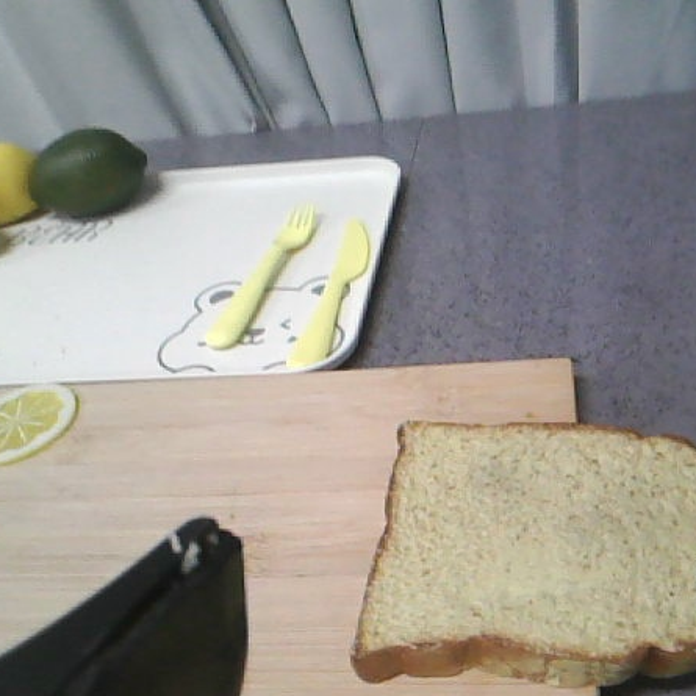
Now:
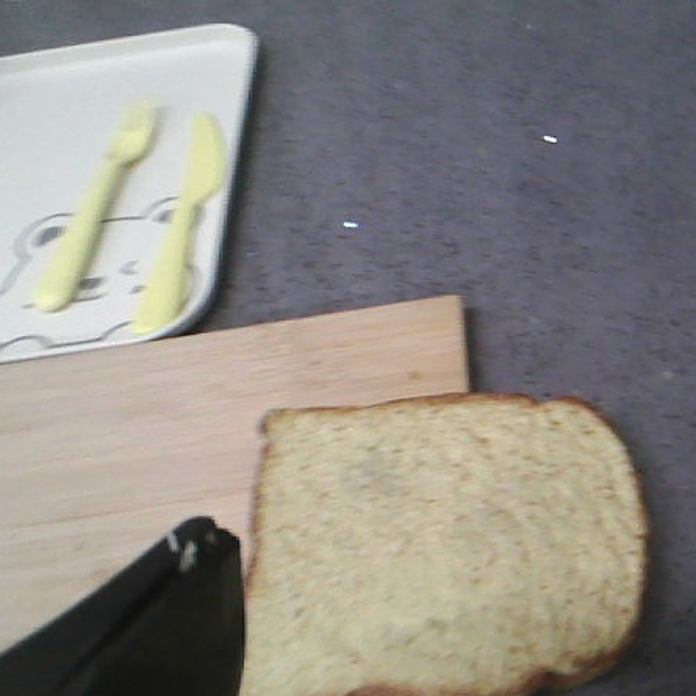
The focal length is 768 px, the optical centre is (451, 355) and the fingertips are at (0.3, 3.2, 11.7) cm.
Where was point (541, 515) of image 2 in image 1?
[646, 523]
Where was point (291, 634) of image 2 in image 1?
[418, 588]
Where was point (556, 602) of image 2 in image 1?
[659, 593]
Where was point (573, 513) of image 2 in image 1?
[676, 525]
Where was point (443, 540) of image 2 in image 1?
[556, 532]
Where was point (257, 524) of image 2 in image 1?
[392, 503]
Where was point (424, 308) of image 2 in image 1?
[539, 366]
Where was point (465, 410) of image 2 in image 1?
[577, 436]
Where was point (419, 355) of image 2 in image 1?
[534, 401]
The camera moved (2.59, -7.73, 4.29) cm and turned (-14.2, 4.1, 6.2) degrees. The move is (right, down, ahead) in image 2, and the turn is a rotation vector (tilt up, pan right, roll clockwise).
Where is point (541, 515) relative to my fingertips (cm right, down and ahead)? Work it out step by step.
In image 1: (646, 523)
Lens distortion: small
Without the rotation = (646, 523) rotated by (14.2, -4.1, -6.2) degrees = (591, 311)
Parallax in y = 311 - 515 = -204 px
Pixels from centre = 311 - 355 = -44 px
Depth = (focal length * move down - pixels from centre * move ahead) / parallax = (768 * (-7.73) - (-44) * 4.29) / (-204) = (-5936.64 - (-188.76)) / (-204) = -5747.88 / (-204) = 28.2 cm
Right of the camera = (x - centre x) * depth / focal length = (541 - 451) * 28.2 / 768 = 3.3 cm
Down from the camera = (y - centre y) * depth / focal length = (515 - 355) * 28.2 / 768 = 5.9 cm
From the fingertips = (right, down, depth) - fingertips = (3.3, 5.9, 28.2) - (0.3, 3.2, 11.7) = (3.0, 2.7, 16.5) cm
Between the fingers? no
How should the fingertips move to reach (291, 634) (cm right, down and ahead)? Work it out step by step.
In image 1: (418, 588)
Lens distortion: small
Without the rotation = (418, 588) rotated by (14.2, -4.1, -6.2) degrees = (379, 397)
Parallax in y = 397 - 634 = -237 px
Pixels from centre = 397 - 355 = 42 px
Depth = (focal length * move down - pixels from centre * move ahead) / parallax = (768 * (-7.73) - 42 * 4.29) / (-237) = (-5936.64 - 180.18) / (-237) = -6116.82 / (-237) = 25.8 cm
Right of the camera = (x - centre x) * depth / focal length = (291 - 451) * 25.8 / 768 = -5.4 cm
Down from the camera = (y - centre y) * depth / focal length = (634 - 355) * 25.8 / 768 = 9.4 cm
From the fingertips = (right, down, depth) - fingertips = (-5.4, 9.4, 25.8) - (0.3, 3.2, 11.7) = (-5.7, 6.2, 14.1) cm
Between the fingers? no
